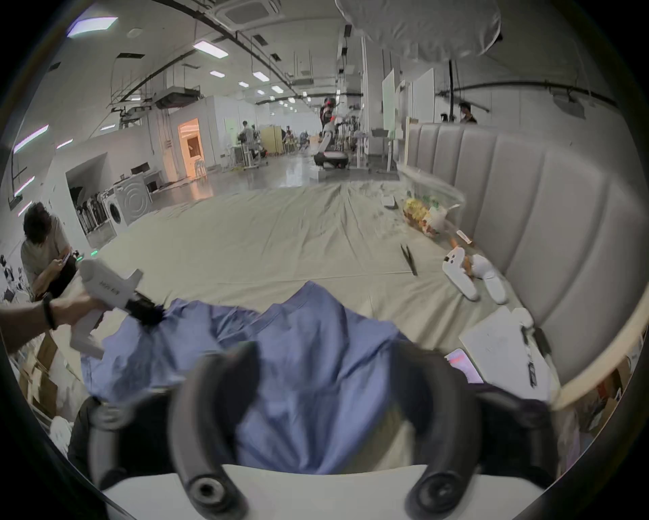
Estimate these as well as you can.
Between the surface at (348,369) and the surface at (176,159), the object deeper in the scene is the surface at (176,159).
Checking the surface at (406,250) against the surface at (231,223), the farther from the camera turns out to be the surface at (231,223).
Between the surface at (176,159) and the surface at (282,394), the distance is 8467 millimeters.
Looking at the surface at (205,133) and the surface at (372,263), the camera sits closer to the surface at (372,263).
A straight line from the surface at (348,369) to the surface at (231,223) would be 639 millimeters long.
